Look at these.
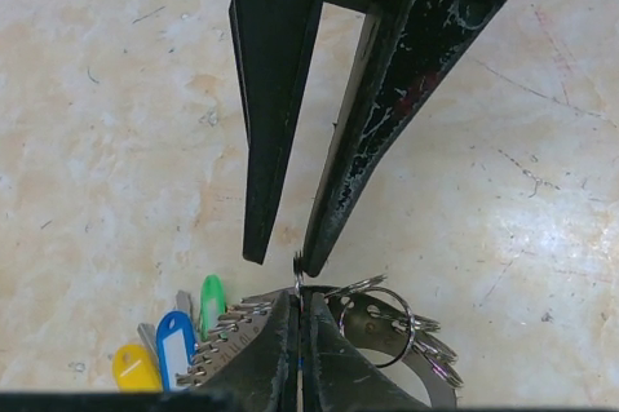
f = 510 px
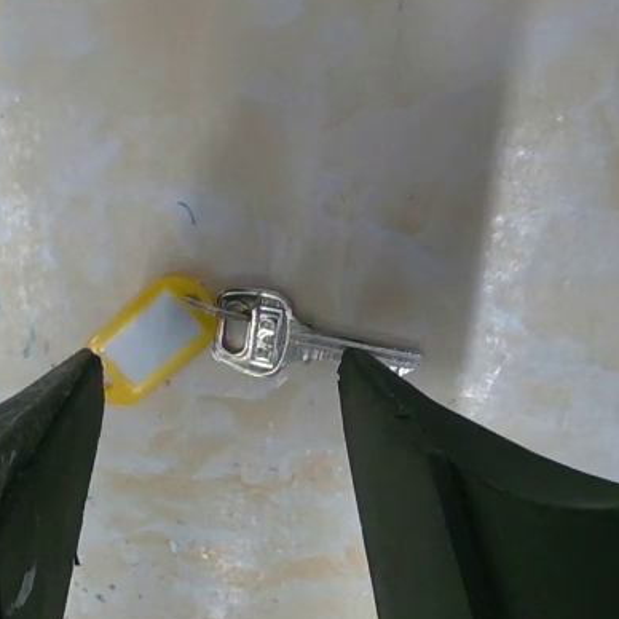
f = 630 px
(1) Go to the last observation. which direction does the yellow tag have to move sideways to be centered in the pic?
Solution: right
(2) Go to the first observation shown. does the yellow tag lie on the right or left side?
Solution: left
